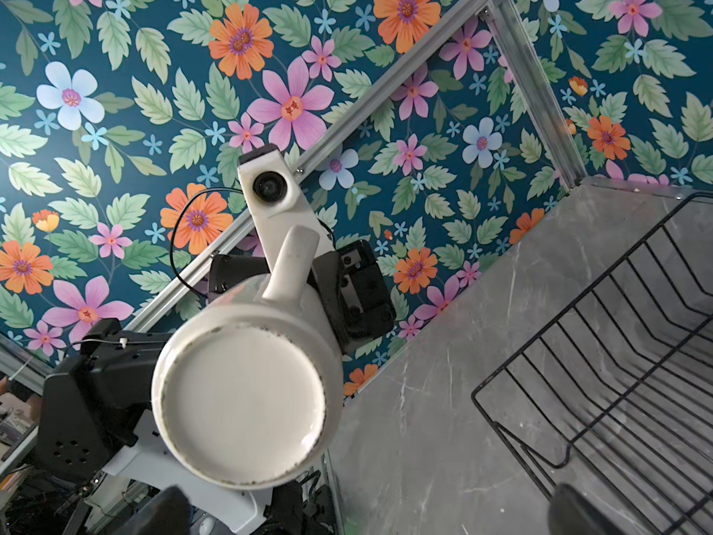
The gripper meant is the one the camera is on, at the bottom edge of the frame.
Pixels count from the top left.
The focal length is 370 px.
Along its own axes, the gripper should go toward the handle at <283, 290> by 34 mm left and 15 mm up.
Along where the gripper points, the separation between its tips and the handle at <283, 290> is 87 mm.
